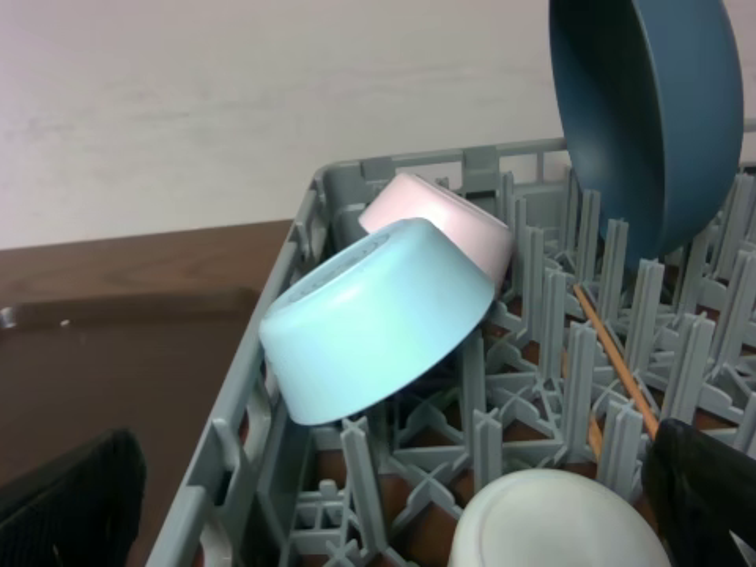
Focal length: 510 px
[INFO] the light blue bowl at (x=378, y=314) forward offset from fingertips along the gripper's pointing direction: 110 millimetres
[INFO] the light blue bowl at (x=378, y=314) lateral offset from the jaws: 3 millimetres left
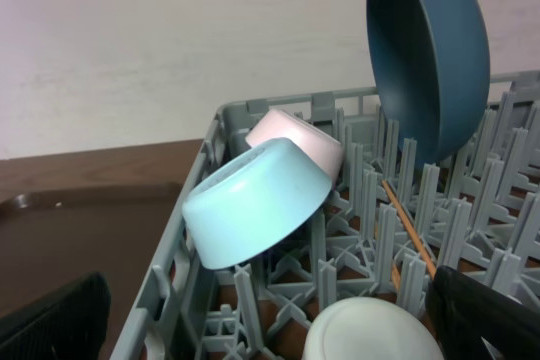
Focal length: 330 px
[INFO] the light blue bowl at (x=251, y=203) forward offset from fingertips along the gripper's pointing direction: 108 millimetres
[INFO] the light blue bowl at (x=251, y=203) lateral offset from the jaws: 8 millimetres left
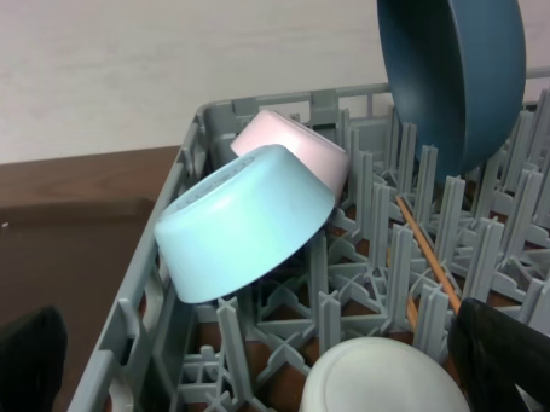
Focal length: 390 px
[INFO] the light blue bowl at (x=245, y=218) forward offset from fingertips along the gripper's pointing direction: 110 millimetres
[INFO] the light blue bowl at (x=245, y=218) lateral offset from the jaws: 3 millimetres left
